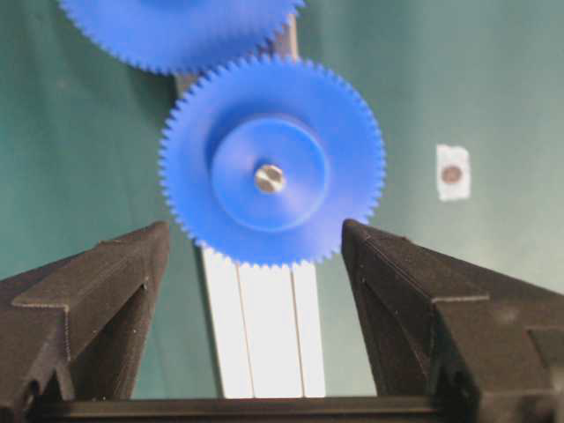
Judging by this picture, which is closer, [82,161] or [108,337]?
[108,337]

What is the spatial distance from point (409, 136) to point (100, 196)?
190 millimetres

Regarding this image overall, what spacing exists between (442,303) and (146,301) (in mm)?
83

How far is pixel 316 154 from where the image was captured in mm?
215

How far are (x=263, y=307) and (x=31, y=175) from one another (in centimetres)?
16.6

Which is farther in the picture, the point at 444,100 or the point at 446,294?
the point at 444,100

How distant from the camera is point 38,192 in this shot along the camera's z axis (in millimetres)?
350

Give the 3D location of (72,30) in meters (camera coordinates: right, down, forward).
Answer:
(-0.113, -0.100, 0.316)

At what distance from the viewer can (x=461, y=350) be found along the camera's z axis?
89 millimetres

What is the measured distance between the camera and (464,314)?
0.095 metres

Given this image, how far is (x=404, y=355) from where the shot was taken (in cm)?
13.0

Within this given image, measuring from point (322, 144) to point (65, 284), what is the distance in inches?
5.14

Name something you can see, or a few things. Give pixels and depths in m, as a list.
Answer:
- small gear (271, 162): 0.217 m

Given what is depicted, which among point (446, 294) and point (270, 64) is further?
point (270, 64)

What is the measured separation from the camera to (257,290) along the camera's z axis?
344 millimetres

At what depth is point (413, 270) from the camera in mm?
116

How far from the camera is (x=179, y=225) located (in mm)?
350

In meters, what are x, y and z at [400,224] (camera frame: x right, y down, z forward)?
(0.079, 0.010, 0.344)
